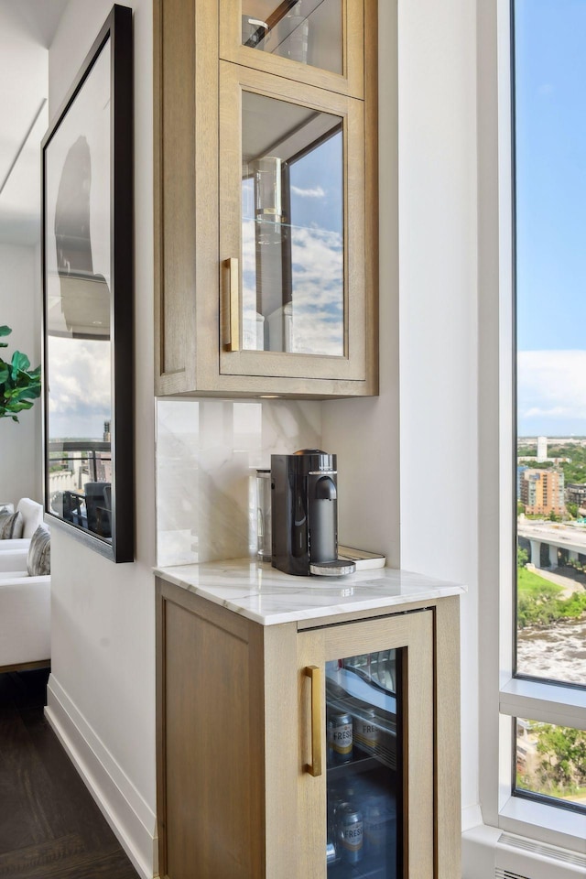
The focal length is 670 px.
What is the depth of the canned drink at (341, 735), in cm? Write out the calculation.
Edges: (339, 713), (341, 762)
Real span ≈ 10.4 cm
Apparent span = √((341 - 339)² + (762 - 713)²) = 49 px
Distance = focal length × real span / apparent span = 670 × 10.4 / 49 = 142.2 cm
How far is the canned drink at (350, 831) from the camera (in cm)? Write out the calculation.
Edges: (350, 805), (350, 864)
Real span ≈ 12.5 cm
Apparent span = 864 - 805 = 59 px
Distance = focal length × real span / apparent span = 670 × 12.5 / 59 = 141.9 cm
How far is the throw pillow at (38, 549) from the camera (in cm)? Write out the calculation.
Edges: (40, 524), (39, 576)
Real span ≈ 27.7 cm
Apparent span = √((40 - 39)² + (576 - 524)²) = 52 px
Distance = focal length × real span / apparent span = 670 × 27.7 / 52 = 356.9 cm
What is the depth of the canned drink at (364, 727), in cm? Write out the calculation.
Edges: (367, 709), (372, 751)
Real span ≈ 9.3 cm
Apparent span = √((372 - 367)² + (751 - 709)²) = 42 px
Distance = focal length × real span / apparent span = 670 × 9.3 / 42 = 148.4 cm
